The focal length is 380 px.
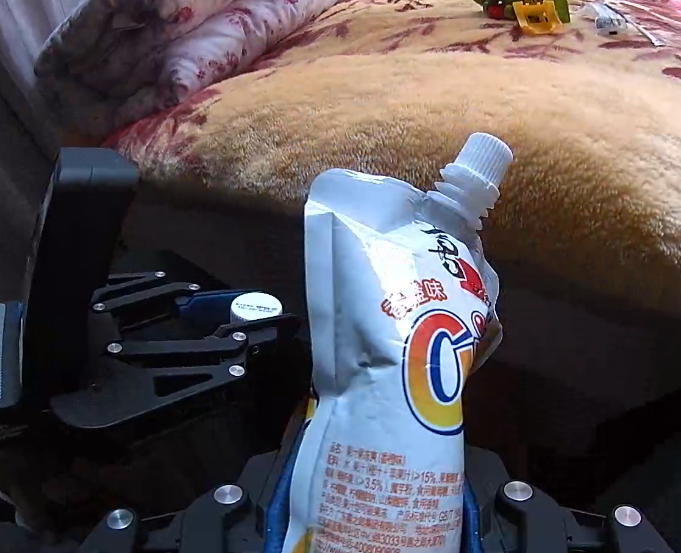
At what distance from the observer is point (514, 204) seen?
0.150m

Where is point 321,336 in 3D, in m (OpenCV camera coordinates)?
(-0.005, 0.015, 0.091)

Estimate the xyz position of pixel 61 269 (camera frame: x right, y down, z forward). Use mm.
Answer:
(-86, -6, 92)

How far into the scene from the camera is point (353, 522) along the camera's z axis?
2.53 inches

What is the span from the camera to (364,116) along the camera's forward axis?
21.5 centimetres

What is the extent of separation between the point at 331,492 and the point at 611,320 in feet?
0.571

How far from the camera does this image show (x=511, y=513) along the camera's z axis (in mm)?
63

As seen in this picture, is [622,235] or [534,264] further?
[534,264]

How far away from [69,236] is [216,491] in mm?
83

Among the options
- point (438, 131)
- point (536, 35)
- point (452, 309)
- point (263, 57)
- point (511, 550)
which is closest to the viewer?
point (511, 550)

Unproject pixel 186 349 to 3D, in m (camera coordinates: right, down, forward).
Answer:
(-0.069, 0.031, 0.155)

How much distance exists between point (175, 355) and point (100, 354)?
0.035 metres

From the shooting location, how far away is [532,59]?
8.39 inches

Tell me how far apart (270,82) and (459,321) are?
1.028 feet

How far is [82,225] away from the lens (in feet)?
0.303

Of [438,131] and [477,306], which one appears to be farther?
[438,131]

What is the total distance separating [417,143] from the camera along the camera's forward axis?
0.180 metres

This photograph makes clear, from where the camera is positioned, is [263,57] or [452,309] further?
[263,57]

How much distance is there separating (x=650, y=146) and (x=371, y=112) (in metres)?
0.157

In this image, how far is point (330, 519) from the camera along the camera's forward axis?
0.217 ft

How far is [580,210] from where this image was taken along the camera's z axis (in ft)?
0.430

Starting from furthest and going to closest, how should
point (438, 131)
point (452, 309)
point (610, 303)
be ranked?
point (438, 131), point (610, 303), point (452, 309)

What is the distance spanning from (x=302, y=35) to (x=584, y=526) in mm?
644
